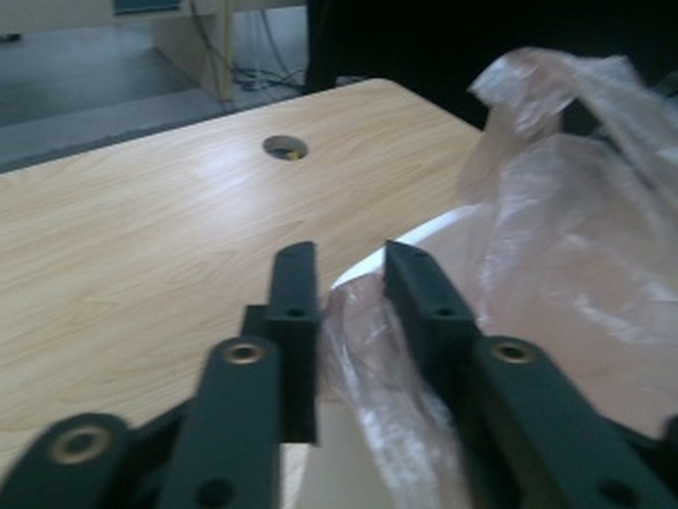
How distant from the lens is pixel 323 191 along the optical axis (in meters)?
0.44

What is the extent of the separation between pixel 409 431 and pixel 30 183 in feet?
1.36

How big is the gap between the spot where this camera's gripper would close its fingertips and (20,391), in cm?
24.2

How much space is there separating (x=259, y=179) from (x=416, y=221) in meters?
0.15

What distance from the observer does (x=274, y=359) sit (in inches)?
2.68

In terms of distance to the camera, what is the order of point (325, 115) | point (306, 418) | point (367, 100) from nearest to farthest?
point (306, 418)
point (325, 115)
point (367, 100)

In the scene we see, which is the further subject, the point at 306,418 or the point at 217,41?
the point at 217,41

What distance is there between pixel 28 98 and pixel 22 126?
186 millimetres

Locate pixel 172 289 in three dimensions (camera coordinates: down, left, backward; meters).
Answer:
(0.025, 0.121, -0.325)

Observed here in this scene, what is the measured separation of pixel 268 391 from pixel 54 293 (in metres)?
0.30

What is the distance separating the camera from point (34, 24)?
48.13 inches

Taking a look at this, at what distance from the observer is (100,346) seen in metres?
0.28

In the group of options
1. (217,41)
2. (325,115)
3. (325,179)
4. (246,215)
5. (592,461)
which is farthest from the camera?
(217,41)

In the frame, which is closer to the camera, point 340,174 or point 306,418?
point 306,418

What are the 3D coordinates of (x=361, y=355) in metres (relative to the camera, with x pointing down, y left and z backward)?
(0.020, -0.004, -0.091)

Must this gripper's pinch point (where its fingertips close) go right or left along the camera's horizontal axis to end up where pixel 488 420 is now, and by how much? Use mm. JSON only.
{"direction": "right", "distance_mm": 20}

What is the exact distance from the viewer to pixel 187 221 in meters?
0.38

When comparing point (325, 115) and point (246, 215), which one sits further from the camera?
point (325, 115)

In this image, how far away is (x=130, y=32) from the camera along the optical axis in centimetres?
205.7

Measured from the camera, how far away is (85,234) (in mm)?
345

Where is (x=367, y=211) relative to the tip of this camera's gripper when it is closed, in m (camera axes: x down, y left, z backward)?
(-0.047, -0.025, -0.324)

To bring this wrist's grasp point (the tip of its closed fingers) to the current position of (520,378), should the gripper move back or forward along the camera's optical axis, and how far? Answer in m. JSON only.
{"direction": "back", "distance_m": 0.047}

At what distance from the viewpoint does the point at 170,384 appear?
27.3 cm

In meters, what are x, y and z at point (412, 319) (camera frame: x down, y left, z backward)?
(0.012, -0.013, -0.083)

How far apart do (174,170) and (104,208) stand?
0.08 m

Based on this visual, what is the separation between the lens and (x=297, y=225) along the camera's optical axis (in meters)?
0.40

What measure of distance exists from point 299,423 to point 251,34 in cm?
207.8
